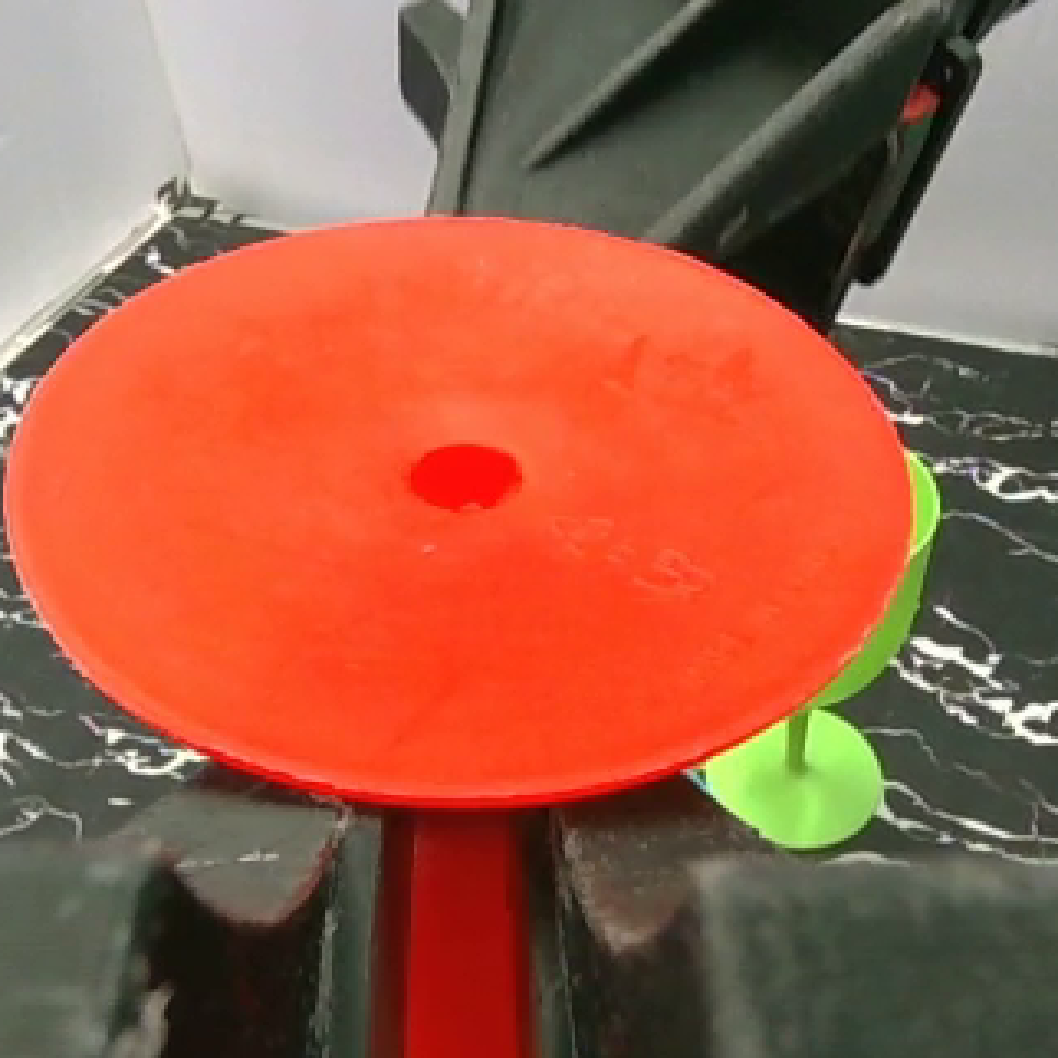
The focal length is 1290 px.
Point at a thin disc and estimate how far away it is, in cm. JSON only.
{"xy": [412, 514], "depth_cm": 10.5}
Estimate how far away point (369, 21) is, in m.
0.866
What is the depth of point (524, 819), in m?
0.092
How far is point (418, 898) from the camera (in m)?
0.091
